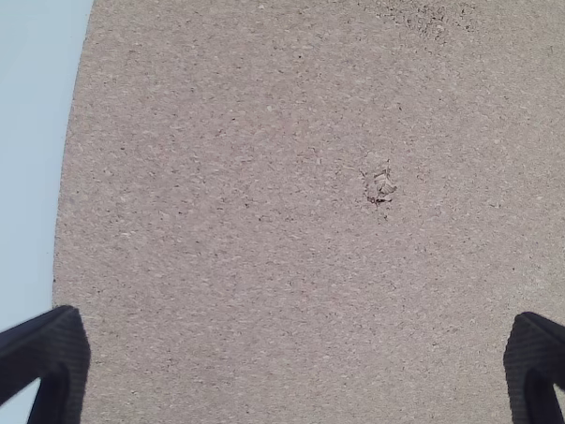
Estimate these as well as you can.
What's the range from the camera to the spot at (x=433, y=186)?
~19.4 centimetres
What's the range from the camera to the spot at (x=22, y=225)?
~18.2 centimetres
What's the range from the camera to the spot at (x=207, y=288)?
~19.1 centimetres
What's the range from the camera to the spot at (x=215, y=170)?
~18.5 centimetres
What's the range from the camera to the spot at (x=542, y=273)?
~20.6 centimetres
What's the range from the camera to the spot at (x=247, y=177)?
~18.6 centimetres
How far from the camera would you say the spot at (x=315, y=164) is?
~18.8 centimetres
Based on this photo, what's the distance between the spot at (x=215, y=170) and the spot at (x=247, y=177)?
~1.2 centimetres
